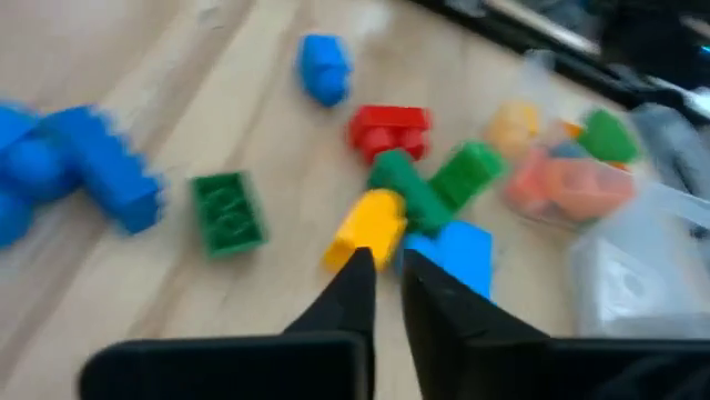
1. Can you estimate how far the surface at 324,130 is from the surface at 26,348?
I get 8.4 in.
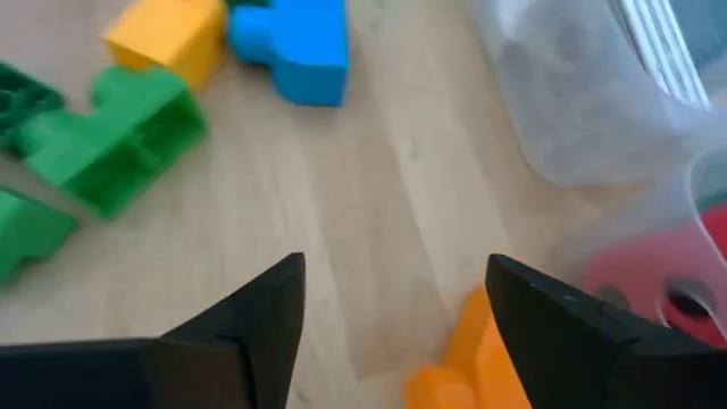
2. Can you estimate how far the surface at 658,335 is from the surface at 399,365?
I get 4.5 in.
